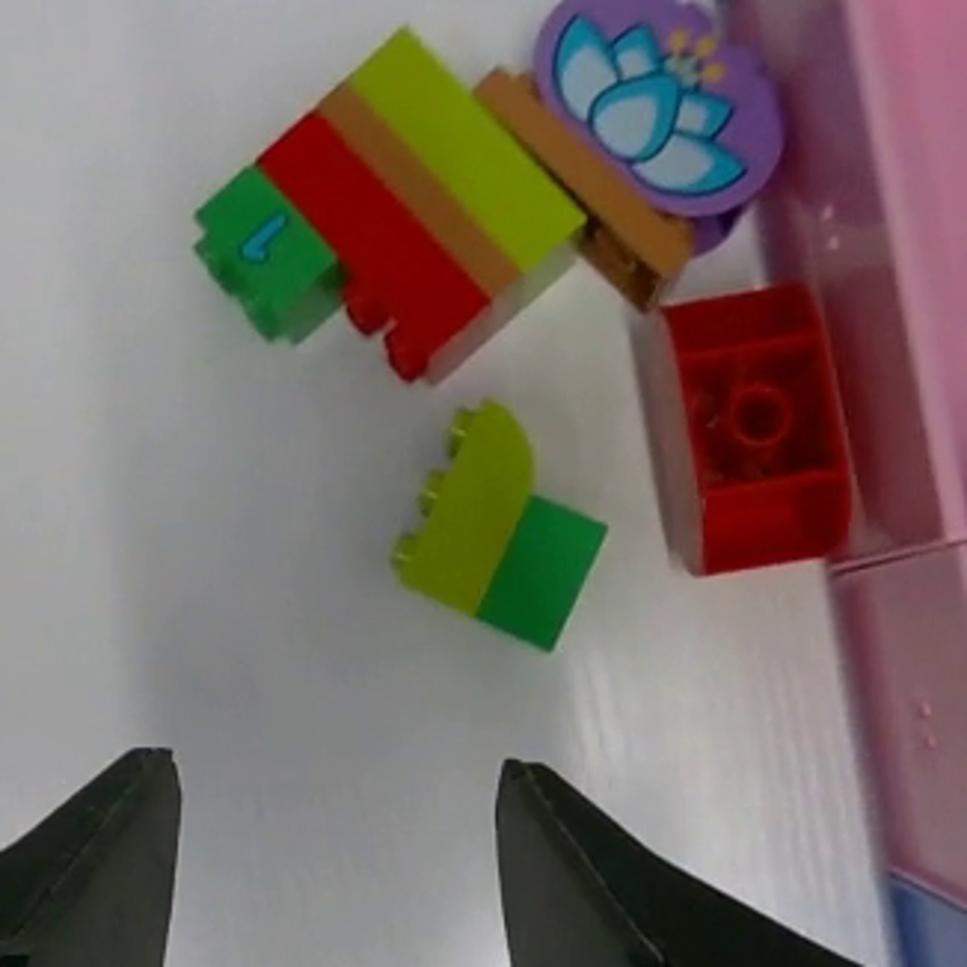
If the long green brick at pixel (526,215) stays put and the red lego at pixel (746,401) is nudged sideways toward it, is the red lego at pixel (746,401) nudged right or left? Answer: left
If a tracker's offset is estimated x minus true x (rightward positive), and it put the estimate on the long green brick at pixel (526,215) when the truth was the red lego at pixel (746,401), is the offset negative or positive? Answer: negative
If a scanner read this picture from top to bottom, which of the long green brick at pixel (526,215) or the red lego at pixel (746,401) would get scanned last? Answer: the red lego
